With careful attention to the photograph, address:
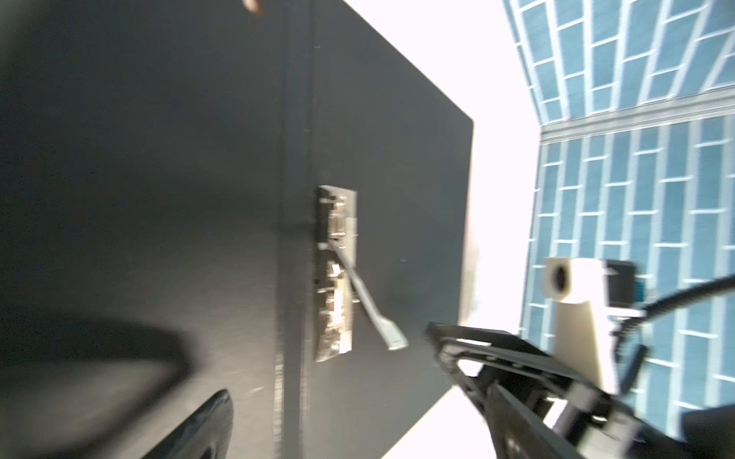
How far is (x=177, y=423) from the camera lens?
103mm

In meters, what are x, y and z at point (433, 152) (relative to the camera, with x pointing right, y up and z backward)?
(0.073, 0.087, -0.248)

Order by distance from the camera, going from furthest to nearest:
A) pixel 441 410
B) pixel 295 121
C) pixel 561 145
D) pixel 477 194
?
1. pixel 561 145
2. pixel 477 194
3. pixel 441 410
4. pixel 295 121

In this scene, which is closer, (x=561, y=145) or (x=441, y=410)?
(x=441, y=410)

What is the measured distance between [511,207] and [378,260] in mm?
429

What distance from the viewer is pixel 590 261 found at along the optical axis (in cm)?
16.6

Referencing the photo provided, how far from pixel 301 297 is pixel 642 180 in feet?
2.584

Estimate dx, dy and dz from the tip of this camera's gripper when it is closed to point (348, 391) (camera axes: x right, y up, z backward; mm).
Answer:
(-6, -42, -86)

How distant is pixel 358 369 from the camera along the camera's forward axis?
186 millimetres

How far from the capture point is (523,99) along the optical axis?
508 mm

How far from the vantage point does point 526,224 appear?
62.2cm

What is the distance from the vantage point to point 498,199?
0.436 metres

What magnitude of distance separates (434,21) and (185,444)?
1.033 ft

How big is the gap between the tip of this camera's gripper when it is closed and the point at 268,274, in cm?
6.8

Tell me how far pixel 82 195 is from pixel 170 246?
0.027 meters

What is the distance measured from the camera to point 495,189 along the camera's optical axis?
1.355 feet

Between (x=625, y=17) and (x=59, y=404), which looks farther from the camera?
(x=625, y=17)

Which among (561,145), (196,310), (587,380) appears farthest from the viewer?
(561,145)

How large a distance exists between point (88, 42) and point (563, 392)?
256 mm

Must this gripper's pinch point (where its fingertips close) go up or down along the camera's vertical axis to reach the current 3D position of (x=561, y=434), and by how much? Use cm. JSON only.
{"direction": "down", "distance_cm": 4.5}

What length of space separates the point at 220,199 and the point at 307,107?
0.067 m

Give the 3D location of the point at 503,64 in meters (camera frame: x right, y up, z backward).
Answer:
(0.227, 0.271, -0.400)

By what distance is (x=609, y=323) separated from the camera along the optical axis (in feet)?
0.554

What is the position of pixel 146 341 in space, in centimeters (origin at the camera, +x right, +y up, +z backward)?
(-7.8, -3.2, -9.4)

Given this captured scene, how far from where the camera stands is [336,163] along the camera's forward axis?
156mm

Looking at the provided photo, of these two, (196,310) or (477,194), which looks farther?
(477,194)

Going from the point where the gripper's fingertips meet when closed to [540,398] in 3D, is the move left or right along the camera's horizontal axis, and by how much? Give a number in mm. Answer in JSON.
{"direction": "right", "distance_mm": 112}
